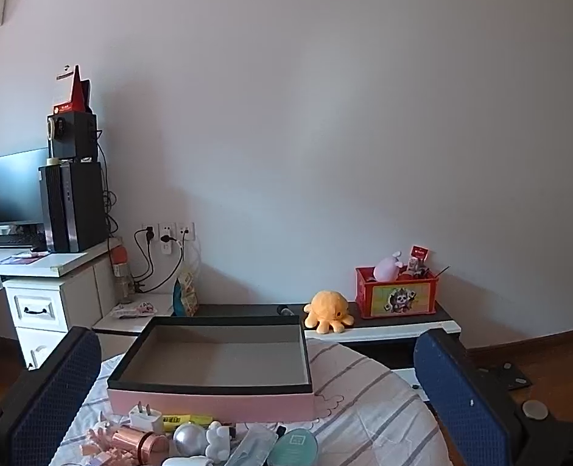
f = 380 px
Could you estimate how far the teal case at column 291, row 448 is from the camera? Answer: Estimated at 14.4 inches.
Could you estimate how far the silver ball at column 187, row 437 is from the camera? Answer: Estimated at 14.9 inches.
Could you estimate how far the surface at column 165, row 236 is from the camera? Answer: Estimated at 64.6 inches.
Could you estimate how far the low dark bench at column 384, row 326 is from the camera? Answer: Estimated at 56.4 inches.
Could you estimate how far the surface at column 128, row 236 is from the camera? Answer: Estimated at 66.0 inches.
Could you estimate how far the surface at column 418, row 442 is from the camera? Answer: Estimated at 15.4 inches.
